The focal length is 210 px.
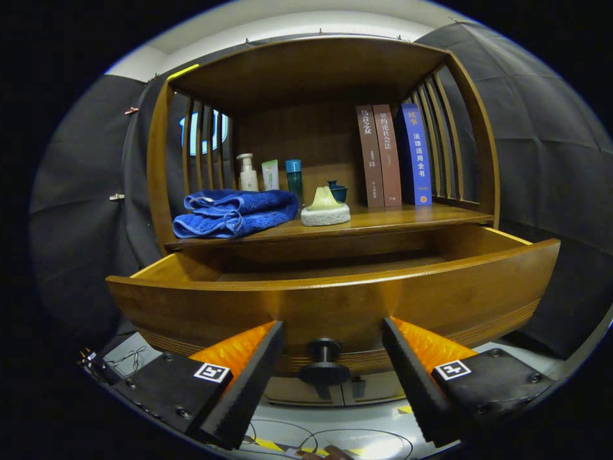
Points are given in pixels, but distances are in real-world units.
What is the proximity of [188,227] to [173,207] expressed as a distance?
2.937 ft

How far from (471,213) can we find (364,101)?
0.504 m

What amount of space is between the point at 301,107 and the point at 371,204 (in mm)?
419

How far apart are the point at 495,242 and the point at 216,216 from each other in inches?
16.00

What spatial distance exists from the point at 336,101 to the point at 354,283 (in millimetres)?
628

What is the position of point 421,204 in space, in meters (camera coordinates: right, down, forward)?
(0.239, -0.065, 0.388)

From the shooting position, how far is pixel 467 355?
0.060 meters

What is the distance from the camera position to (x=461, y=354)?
6.3cm

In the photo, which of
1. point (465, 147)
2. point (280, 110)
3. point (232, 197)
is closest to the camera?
point (232, 197)

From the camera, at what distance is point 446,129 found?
0.326m

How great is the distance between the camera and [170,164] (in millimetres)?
920

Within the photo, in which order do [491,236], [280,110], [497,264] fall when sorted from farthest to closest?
[280,110], [491,236], [497,264]

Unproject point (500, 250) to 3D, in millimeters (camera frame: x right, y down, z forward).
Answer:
(254, 29, 187)

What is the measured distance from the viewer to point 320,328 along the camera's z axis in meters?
0.135

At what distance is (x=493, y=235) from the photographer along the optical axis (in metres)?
0.201

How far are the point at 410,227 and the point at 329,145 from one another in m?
0.422

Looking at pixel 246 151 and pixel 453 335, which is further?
pixel 246 151

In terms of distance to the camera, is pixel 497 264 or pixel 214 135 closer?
pixel 497 264

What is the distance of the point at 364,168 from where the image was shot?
0.408m

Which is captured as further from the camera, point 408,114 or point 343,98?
point 343,98

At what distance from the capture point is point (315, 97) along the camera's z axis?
1.588 ft

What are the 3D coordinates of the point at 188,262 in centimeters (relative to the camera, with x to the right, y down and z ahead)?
(-20.9, 6.1, 32.0)

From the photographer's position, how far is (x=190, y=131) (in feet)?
1.199
